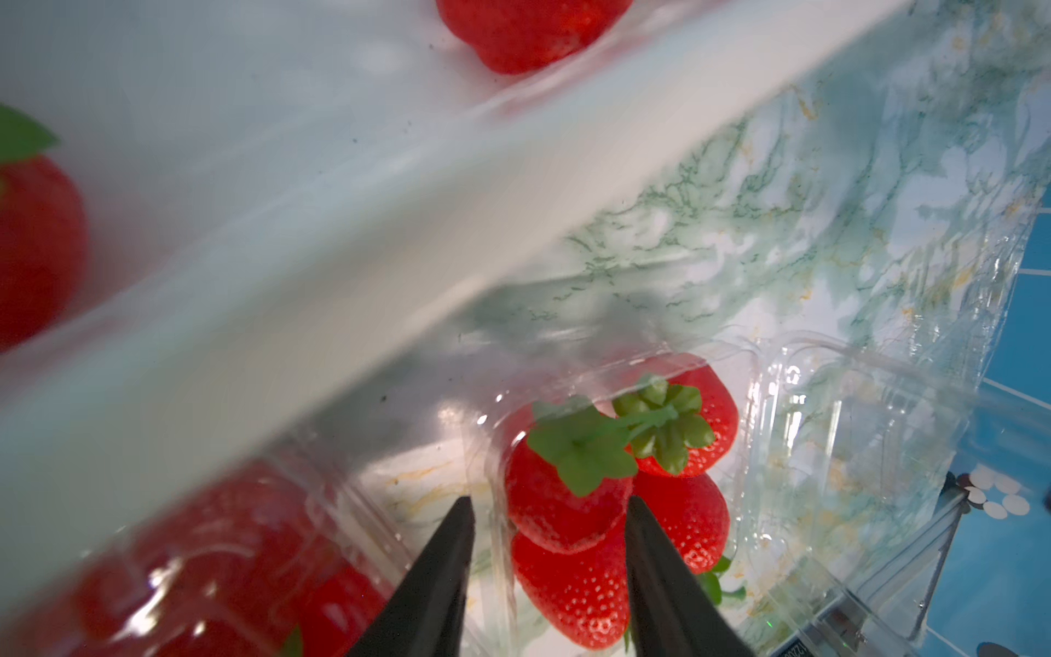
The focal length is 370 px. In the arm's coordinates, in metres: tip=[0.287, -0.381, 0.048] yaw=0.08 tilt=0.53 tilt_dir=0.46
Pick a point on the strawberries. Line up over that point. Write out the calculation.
Strawberries: pixel (569, 511)
Going straight down, the gripper lands at: (523, 491)
Error right in the image: about 0.009 m
Error up in the image: about -0.004 m
Image right, in the arm's axes = (cos(yaw), sin(yaw)) = (cos(0.08), sin(0.08)) = (0.997, 0.080)
Image up, in the arm's axes = (-sin(yaw), cos(yaw)) = (-0.080, 0.997)
Move = error right * image right + error up * image up = 0.009 * (0.997, 0.080) + (-0.004) * (-0.080, 0.997) = (0.009, -0.003) m
Target = tip + move = (0.287, -0.381) + (0.009, -0.003) = (0.296, -0.384) m
Distance to move = sqrt(0.009^2 + (-0.003)^2) = 0.009 m
Lined up before moving (within 0.02 m)? 0.009 < 0.02, so yes
